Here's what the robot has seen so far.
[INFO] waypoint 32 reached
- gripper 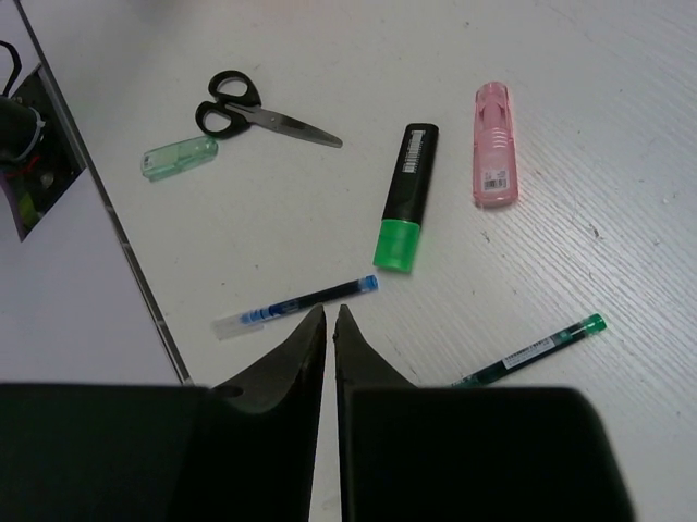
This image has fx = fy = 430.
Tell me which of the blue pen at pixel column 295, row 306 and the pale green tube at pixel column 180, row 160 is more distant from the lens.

pale green tube

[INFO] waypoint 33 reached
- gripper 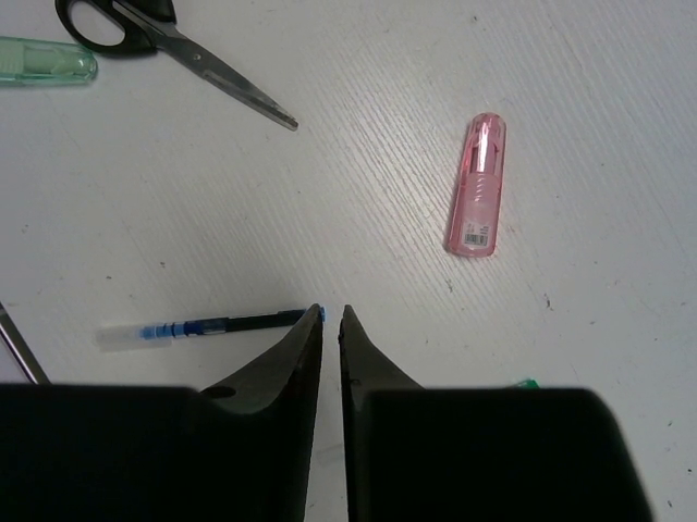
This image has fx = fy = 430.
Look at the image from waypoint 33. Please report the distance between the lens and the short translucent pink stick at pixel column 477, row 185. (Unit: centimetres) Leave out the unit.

24.8

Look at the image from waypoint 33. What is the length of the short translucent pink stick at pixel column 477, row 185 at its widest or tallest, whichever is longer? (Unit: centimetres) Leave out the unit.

8.5

